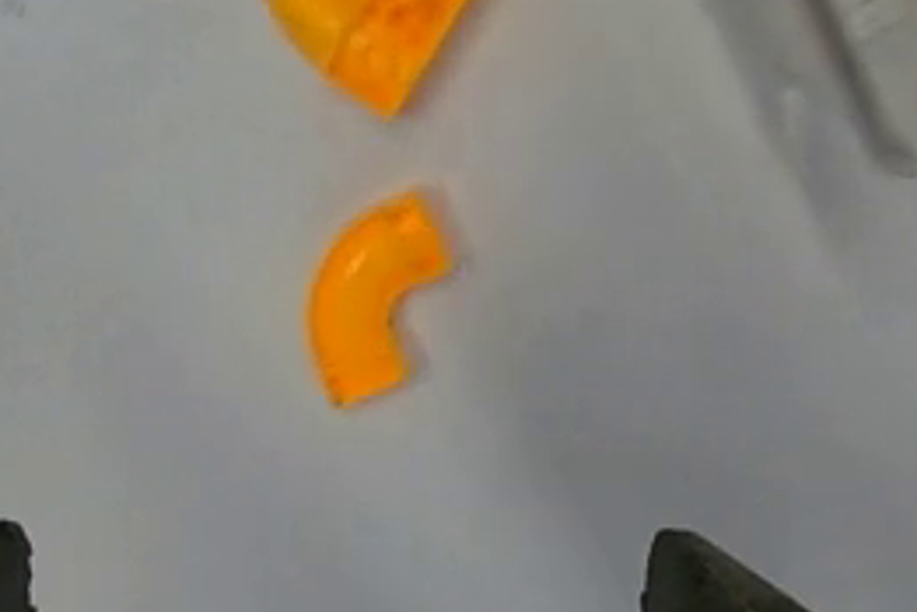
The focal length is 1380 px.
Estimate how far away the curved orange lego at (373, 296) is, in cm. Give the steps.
Physical size ≈ 4.2 cm
Edges: (332, 399), (415, 195)
Size in pixels = √((415 − 332)² + (399 − 195)²) = 220 px
Distance = focal length × physical size ÷ size in pixels = 1380 × 4.2 ÷ 220 = 26.3 cm
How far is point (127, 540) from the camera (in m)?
0.285
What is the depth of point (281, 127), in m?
0.257
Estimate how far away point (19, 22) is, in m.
0.251
